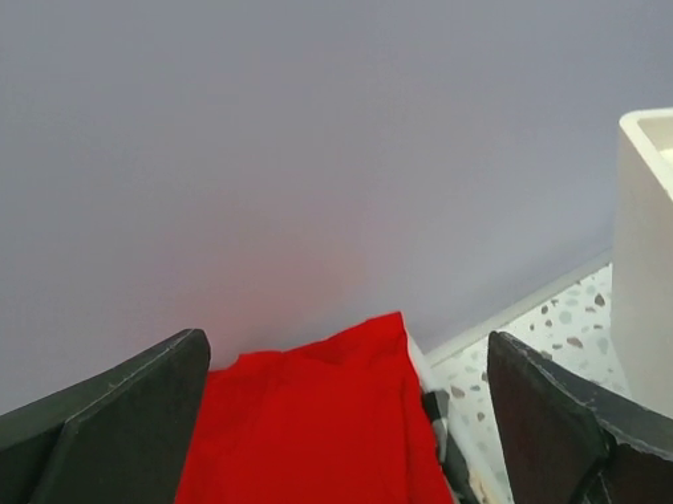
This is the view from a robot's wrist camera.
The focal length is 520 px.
> Find how much deeper pixel <599, 114> is than pixel <566, 471> in this image.
49.3 cm.
> Find how much deeper pixel <320, 357> is than pixel <24, 92> in this image.
16.8 cm.
> Find how much deeper pixel <203, 316> is than pixel <4, 159> in this image.
12.8 cm.
> What's the camera depth reading for pixel <235, 275>?
51.8 cm.
> need distance pixel <203, 316> to pixel <24, 92>
24.7 cm.
> If I drew a straight line from pixel <235, 275> to pixel <599, 114>, how long would it be?
44.8 cm.
